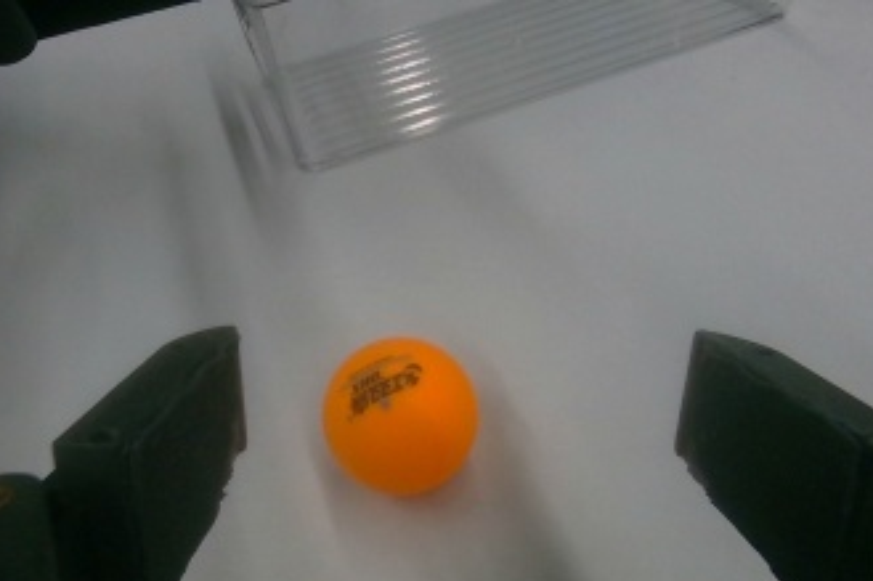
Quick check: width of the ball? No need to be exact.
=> roughly 37 mm
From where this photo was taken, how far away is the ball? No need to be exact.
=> 130 mm, roughly.
